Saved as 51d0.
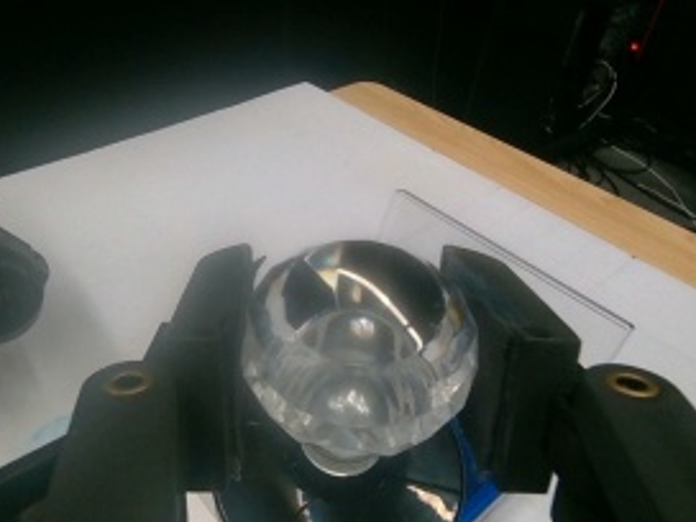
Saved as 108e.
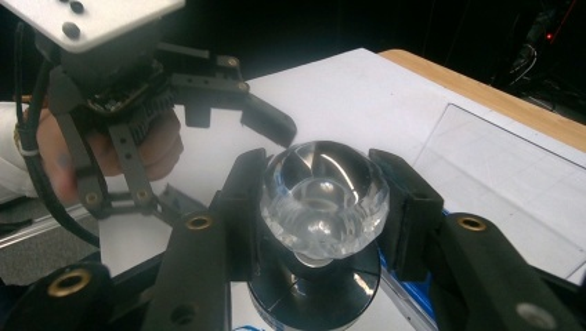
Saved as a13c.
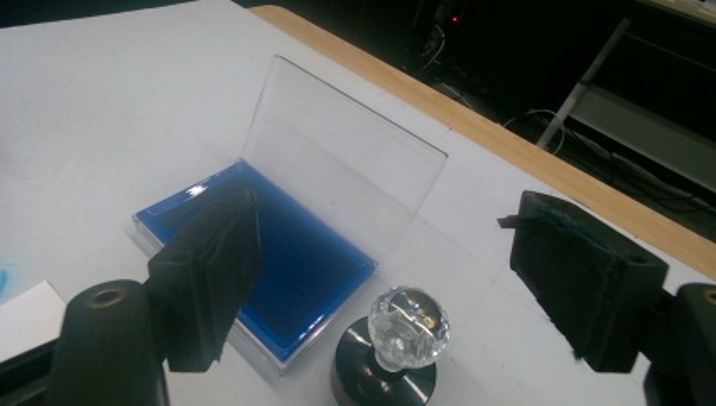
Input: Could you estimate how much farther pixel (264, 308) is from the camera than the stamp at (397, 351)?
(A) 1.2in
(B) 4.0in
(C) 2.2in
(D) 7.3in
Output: C
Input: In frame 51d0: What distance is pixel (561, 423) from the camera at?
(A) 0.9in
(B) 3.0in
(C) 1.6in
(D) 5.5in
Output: B
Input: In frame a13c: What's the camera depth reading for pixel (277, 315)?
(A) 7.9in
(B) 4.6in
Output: A
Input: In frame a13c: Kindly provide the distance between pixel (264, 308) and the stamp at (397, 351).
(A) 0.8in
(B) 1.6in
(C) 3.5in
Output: C
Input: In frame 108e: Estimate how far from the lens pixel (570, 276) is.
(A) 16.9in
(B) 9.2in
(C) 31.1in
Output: B
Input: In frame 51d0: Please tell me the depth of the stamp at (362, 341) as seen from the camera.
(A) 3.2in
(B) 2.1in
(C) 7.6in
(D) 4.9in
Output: A
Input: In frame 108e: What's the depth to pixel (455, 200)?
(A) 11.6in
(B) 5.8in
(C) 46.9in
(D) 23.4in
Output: A
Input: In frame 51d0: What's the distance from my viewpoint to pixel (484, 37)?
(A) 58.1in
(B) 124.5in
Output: A
